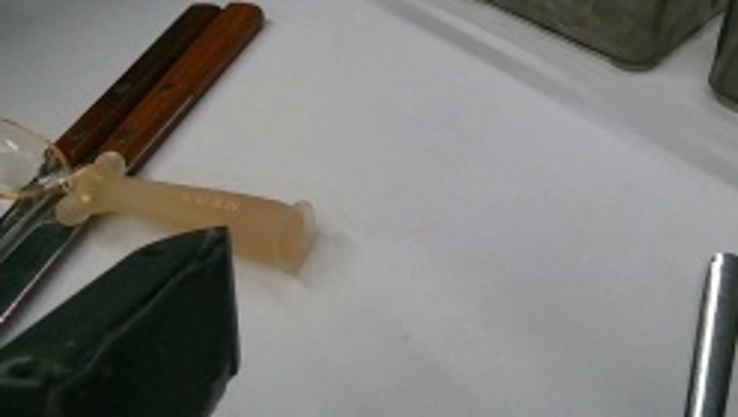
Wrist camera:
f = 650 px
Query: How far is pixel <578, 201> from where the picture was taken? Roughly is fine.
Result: 19 cm
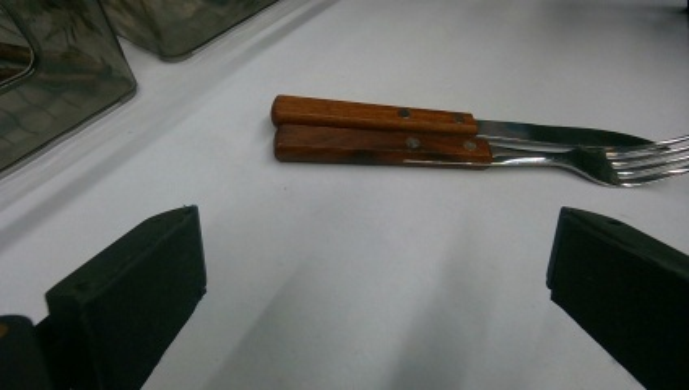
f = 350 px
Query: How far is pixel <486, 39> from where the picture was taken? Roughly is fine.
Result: 24 cm
